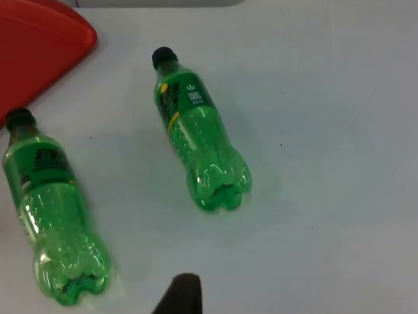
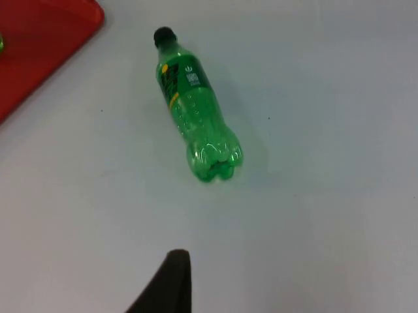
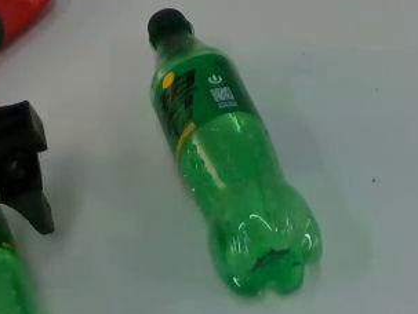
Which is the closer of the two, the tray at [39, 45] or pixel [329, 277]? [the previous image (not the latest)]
pixel [329, 277]
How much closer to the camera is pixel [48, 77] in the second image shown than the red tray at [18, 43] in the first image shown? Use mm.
132 mm
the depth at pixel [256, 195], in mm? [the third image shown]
457 mm
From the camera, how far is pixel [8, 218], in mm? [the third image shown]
530 mm
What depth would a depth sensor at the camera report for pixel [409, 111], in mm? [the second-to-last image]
478 mm
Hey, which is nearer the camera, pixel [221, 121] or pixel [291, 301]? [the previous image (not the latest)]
pixel [291, 301]
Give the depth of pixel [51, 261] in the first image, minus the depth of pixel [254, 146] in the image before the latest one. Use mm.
-66 mm
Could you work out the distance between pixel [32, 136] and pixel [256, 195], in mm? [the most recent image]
122 mm
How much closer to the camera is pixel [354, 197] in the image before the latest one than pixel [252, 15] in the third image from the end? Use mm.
274 mm
